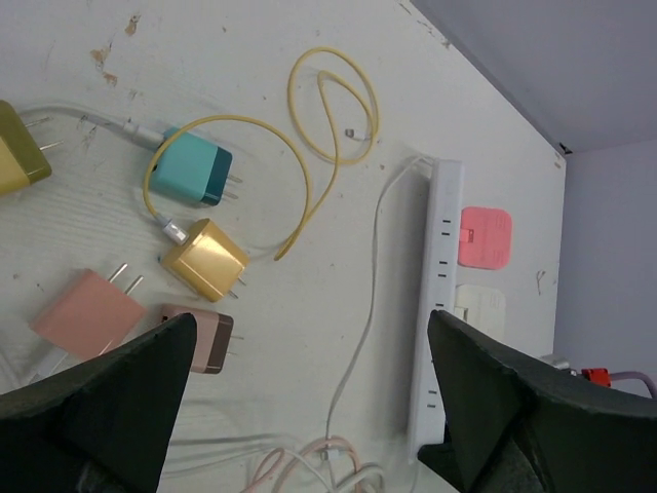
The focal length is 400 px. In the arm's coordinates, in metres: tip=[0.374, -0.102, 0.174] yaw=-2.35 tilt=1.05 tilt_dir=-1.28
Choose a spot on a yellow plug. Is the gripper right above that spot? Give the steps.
Yellow plug: pixel (208, 261)
Going straight down, the gripper lands at: (162, 288)
Offset right in the picture ≈ 0.022 m
Offset up in the picture ≈ 0.019 m
Picture right, in the arm's axes = (cos(yaw), sin(yaw)) = (cos(-2.35), sin(-2.35)) = (-0.703, -0.711)
Picture up, in the arm's axes = (-sin(yaw), cos(yaw)) = (0.711, -0.703)
Move = offset right * picture right + offset up * picture up = 0.022 * (-0.703, -0.711) + 0.019 * (0.711, -0.703) = (-0.002, -0.029) m
Goal = tip + move = (0.374, -0.102) + (-0.002, -0.029) = (0.372, -0.131) m
Length of the move = sqrt((-0.002)^2 + (-0.029)^2) = 0.029 m
Lined up (within 0.02 m)? 0.029 >= 0.02, so no
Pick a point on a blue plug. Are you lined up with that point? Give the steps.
Blue plug: pixel (190, 174)
Going straight down, the gripper lands at: (162, 288)
Offset right in the picture ≈ 0.008 m
Offset up in the picture ≈ 0.076 m
Picture right, in the arm's axes = (cos(yaw), sin(yaw)) = (cos(-2.35), sin(-2.35)) = (-0.703, -0.711)
Picture up, in the arm's axes = (-sin(yaw), cos(yaw)) = (0.711, -0.703)
Move = offset right * picture right + offset up * picture up = 0.008 * (-0.703, -0.711) + 0.076 * (0.711, -0.703) = (0.048, -0.059) m
Goal = tip + move = (0.374, -0.102) + (0.048, -0.059) = (0.422, -0.161) m
Length of the move = sqrt(0.048^2 + (-0.059)^2) = 0.076 m
Lined up (within 0.02 m)? 0.076 >= 0.02, so no
